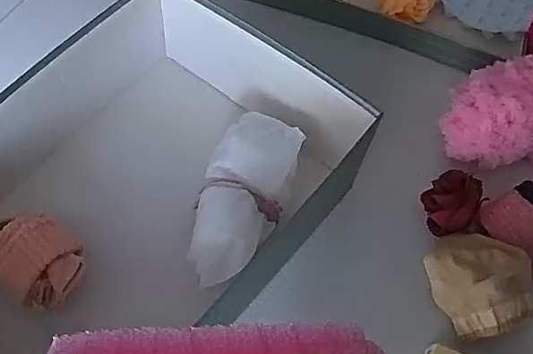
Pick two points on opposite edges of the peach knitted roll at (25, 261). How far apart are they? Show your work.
True size ≈ 5.9 cm
Edge pixels: (2, 288), (59, 223)
Apparent size = sqrt((59 - 2)^2 + (288 - 223)^2) = 86 px
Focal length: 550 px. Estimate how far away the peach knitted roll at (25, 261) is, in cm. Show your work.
Depth = focal length * true size / apparent size = 550 * 5.9 / 86 = 37.7 cm
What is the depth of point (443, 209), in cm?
38.5
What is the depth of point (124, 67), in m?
0.441
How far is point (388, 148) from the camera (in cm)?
43.7
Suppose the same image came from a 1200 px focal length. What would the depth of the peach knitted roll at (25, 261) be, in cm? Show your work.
Depth = focal length * true size / apparent size = 1200 * 5.9 / 86 = 82.3 cm
